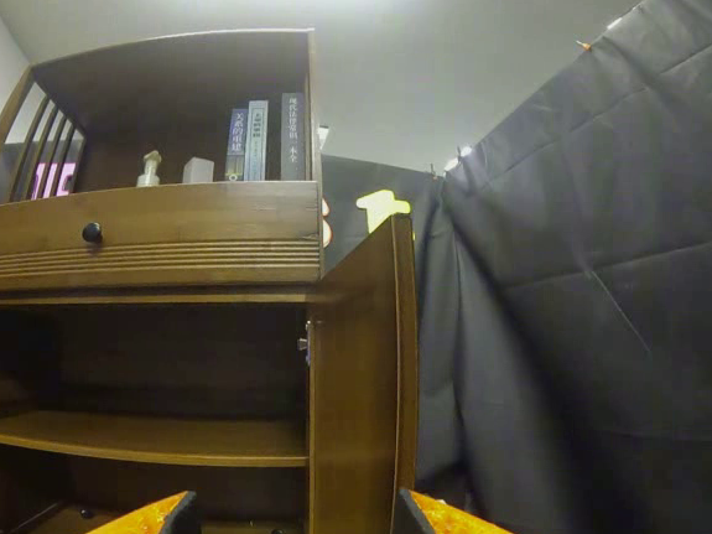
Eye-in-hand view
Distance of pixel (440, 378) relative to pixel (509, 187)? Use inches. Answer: 28.7 inches.
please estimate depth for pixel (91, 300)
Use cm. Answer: 41.5 centimeters.
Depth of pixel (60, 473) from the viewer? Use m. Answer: 0.623 meters.
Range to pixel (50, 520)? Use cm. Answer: 48.6 centimeters.
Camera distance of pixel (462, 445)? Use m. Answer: 1.095 meters.
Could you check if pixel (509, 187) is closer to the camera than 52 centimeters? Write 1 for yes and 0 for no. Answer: 0
